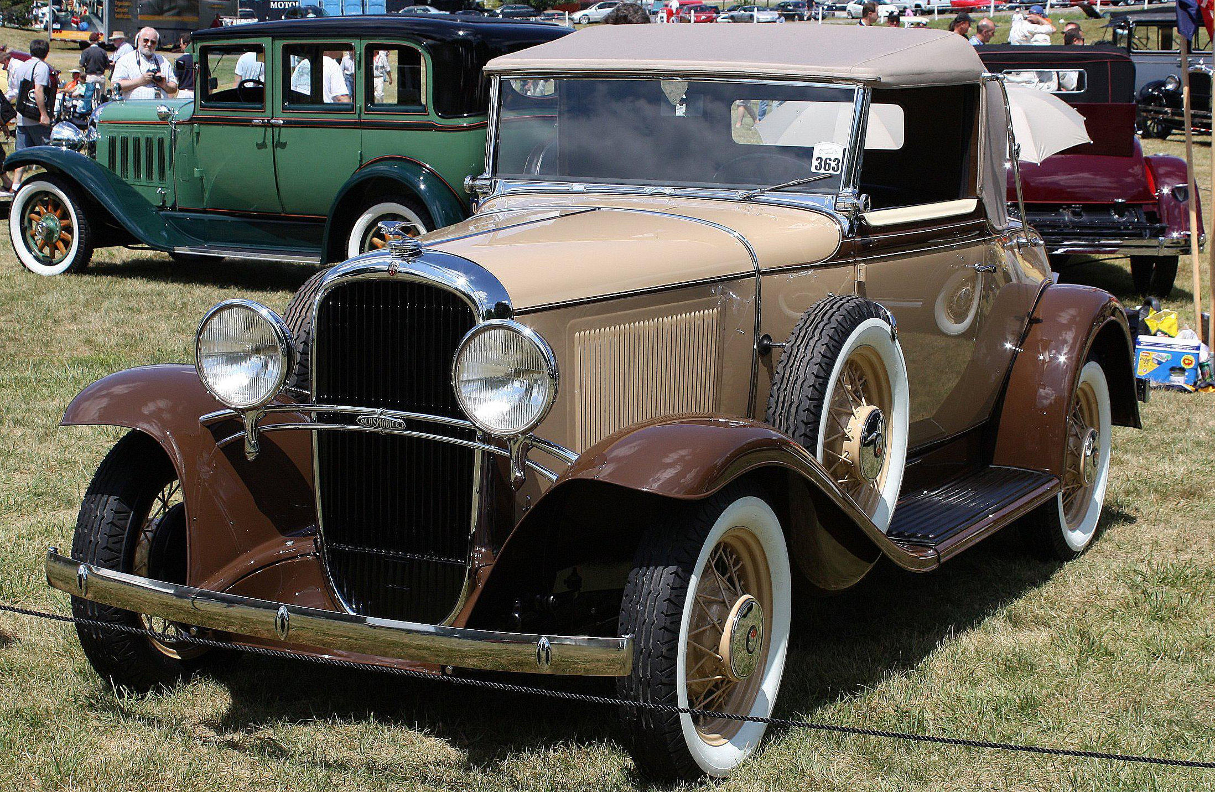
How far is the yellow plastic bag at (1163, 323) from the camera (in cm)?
751.6
